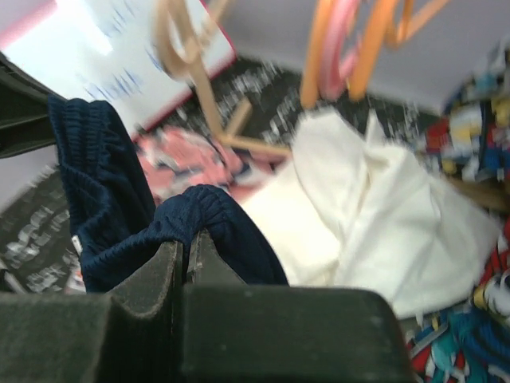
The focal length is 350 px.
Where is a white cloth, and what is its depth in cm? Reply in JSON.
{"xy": [367, 225], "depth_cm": 43.3}
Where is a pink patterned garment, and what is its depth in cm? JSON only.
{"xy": [185, 159], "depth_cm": 61.7}
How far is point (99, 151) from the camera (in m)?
0.275
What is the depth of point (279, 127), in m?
0.700
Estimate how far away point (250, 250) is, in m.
0.156
